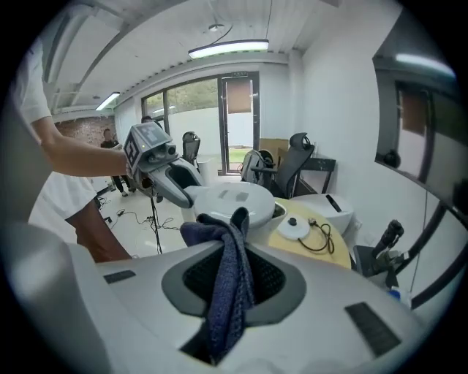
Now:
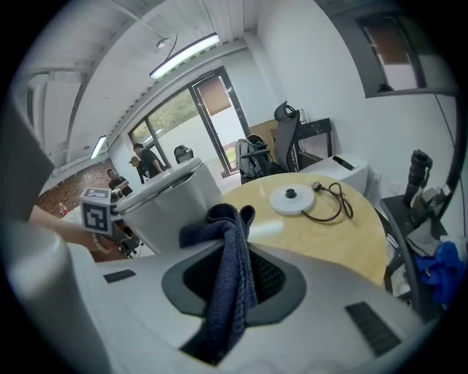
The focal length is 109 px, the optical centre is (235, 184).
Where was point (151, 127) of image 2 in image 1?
[166, 101]
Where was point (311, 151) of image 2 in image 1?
[308, 181]
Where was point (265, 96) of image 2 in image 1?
[286, 115]
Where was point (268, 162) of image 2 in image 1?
[270, 180]
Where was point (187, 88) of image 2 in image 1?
[216, 78]
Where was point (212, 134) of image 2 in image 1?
[223, 130]
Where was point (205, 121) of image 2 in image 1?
[221, 116]
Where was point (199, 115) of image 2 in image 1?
[218, 108]
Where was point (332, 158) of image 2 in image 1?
[325, 195]
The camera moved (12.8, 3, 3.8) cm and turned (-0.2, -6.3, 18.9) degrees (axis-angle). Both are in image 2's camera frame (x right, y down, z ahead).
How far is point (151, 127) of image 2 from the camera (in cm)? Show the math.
Same point in image 1: (166, 101)
Lens distortion: too large to triangulate
Depth ≈ 252.0 cm
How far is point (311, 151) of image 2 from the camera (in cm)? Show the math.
Same point in image 1: (308, 181)
Lens distortion: too large to triangulate
Depth ≈ 140.9 cm
